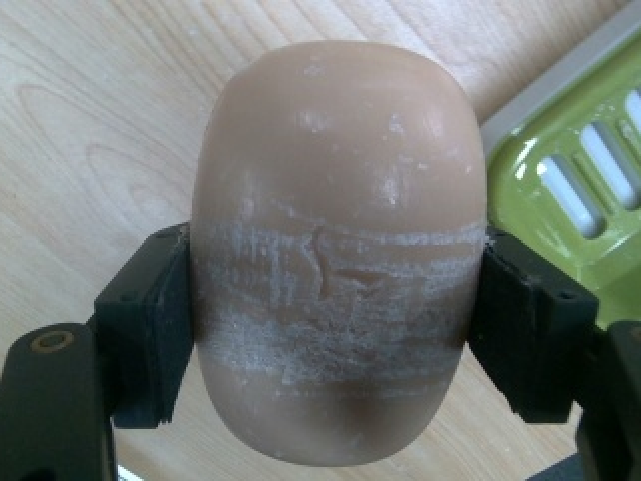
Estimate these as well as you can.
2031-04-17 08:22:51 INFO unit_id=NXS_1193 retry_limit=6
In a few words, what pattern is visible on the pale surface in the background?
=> Light wood grain
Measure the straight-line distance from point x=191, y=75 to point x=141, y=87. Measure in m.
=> 0.019m
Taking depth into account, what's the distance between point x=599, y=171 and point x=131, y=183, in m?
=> 0.178m
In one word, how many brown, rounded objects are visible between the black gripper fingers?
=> One
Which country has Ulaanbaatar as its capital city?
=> Ulaanbaatar is the capital city of Mongolia.
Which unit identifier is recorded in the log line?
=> The unit identifier recorded in the log line is NXS_1193.
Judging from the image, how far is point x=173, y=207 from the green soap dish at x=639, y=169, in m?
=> 0.178m
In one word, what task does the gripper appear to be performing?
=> Grasping
